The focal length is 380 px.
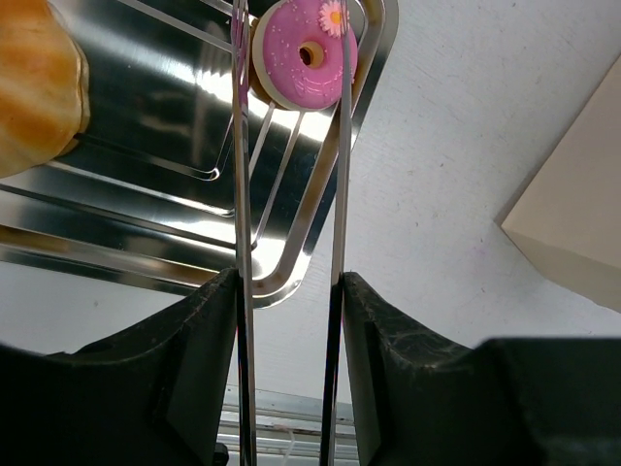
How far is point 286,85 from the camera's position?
23.8cm

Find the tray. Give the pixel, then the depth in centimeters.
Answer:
(146, 146), 24.9 centimeters

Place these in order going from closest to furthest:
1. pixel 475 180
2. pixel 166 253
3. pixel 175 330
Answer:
pixel 175 330
pixel 166 253
pixel 475 180

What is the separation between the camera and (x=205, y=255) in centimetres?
28.4

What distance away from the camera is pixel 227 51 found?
0.815 feet

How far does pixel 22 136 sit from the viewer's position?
196 millimetres

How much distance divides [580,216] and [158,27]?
34.6 cm

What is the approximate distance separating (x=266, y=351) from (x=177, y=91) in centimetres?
21.6

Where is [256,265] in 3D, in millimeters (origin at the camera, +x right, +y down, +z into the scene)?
(-37, 23, 301)

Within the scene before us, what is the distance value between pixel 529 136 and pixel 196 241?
0.31 m

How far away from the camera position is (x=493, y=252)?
38.2 cm

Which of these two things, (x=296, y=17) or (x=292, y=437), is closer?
(x=296, y=17)

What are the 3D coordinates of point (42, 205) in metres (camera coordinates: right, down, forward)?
(-0.166, -0.020, 0.240)

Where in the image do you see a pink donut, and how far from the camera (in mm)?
(303,53), 241 mm

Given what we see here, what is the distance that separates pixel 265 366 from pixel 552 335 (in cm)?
35.6

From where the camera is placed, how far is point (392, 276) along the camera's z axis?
0.35m

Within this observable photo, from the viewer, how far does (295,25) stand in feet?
0.74

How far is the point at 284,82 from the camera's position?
0.24 m

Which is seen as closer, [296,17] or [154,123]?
[296,17]
